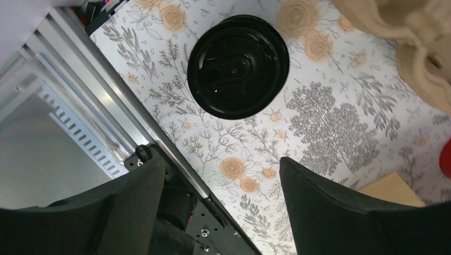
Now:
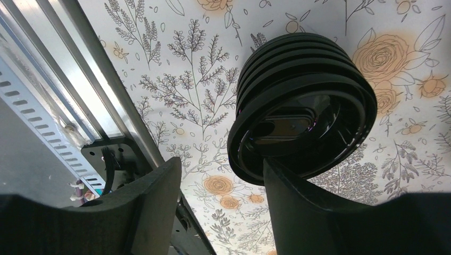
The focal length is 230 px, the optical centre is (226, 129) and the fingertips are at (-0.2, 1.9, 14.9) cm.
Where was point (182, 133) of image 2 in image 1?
[188, 126]
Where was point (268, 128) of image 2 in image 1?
[216, 74]
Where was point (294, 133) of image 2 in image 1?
[240, 74]
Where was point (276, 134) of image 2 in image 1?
[226, 78]
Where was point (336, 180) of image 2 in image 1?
[326, 130]
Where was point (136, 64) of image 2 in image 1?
[143, 82]
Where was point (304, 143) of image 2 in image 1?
[257, 84]
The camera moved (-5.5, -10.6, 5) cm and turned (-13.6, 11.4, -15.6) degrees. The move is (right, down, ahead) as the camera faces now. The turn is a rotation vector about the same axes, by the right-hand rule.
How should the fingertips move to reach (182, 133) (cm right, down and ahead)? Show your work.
Same point in image 1: (188, 126)
Lens distortion: small
Corrected for the turn = (188, 126) rotated by (13.6, -11.4, 15.6) degrees = (147, 51)
Shift in y = 51 − 133 = -82 px
Pixels from centre = 51 − 129 = -78 px
Depth = (focal length × move down − pixels from centre × move ahead) / shift = (230 × (-10.6) − (-78) × 5) / (-82) = (-2438 − (-390)) / (-82) = -2048 / (-82) = 25.0 cm
Right of the camera = (x − centre x) × depth / focal length = (182 − 226) × 25.0 / 230 = -4.8 cm
Down from the camera = (y − centre y) × depth / focal length = (133 − 129) × 25.0 / 230 = 0.4 cm
From the fingertips = (right, down, depth) − fingertips = (-4.8, 0.4, 25.0) − (-0.2, 1.9, 14.9) = (-4.6, -1.5, 10.1) cm
Between the fingers? no
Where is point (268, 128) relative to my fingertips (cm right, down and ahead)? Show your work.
Same point in image 1: (216, 74)
Lens distortion: small
Corrected for the turn = (216, 74) rotated by (13.6, -11.4, 15.6) degrees = (192, 3)
Shift in y = 3 − 128 = -125 px
Pixels from centre = 3 − 129 = -126 px
Depth = (focal length × move down − pixels from centre × move ahead) / shift = (230 × (-10.6) − (-126) × 5) / (-125) = (-2438 − (-630)) / (-125) = -1808 / (-125) = 14.5 cm
Right of the camera = (x − centre x) × depth / focal length = (268 − 226) × 14.5 / 230 = 2.6 cm
Down from the camera = (y − centre y) × depth / focal length = (128 − 129) × 14.5 / 230 = -0.1 cm
From the fingertips = (right, down, depth) − fingertips = (2.6, -0.1, 14.5) − (-0.2, 1.9, 14.9) = (2.8, -2.0, -0.4) cm
Between the fingers? maybe
